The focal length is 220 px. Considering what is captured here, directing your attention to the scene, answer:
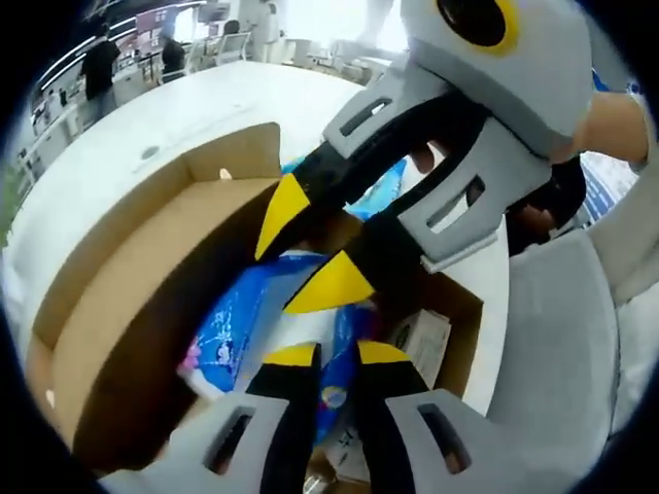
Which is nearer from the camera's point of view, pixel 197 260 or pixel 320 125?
pixel 197 260

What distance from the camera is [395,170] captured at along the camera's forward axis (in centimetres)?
26.2

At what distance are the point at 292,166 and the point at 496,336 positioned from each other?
1.010 ft

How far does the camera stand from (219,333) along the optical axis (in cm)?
10.2

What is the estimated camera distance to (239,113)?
1.117 ft

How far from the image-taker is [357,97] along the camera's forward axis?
84mm

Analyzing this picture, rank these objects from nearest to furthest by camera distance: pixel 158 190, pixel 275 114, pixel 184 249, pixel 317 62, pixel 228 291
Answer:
1. pixel 184 249
2. pixel 228 291
3. pixel 158 190
4. pixel 275 114
5. pixel 317 62

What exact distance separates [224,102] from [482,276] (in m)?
0.594

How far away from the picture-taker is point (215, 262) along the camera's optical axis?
0.108 m

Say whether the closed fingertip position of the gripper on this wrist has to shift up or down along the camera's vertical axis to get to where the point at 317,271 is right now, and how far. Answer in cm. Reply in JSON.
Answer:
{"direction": "up", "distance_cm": 4.0}

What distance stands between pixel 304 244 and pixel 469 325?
12.2 centimetres

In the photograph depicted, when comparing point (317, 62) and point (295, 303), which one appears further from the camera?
point (317, 62)

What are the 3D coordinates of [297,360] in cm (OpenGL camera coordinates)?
(-1.7, -4.9, -8.2)

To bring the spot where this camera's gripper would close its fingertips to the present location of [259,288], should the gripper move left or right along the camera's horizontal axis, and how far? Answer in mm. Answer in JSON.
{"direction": "left", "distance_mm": 42}

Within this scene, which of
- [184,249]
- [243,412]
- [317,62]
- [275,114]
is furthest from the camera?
[317,62]

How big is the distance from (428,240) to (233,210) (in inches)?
3.80

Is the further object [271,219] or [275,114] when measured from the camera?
[275,114]

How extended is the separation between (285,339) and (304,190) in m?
0.078

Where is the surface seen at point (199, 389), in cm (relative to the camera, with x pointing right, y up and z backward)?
(-8.4, -8.8, -9.1)

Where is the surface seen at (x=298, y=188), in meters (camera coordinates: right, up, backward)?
(-0.017, 0.025, -0.092)

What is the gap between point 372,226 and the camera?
0.079m

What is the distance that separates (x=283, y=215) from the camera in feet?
0.313

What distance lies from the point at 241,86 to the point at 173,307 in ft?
2.034

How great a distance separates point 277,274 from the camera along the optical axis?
12.6 cm

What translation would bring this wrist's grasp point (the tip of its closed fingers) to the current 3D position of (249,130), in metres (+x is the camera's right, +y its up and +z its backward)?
(-0.060, 0.133, -0.007)

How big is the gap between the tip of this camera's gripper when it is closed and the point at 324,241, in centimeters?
5.6

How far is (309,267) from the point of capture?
0.134m
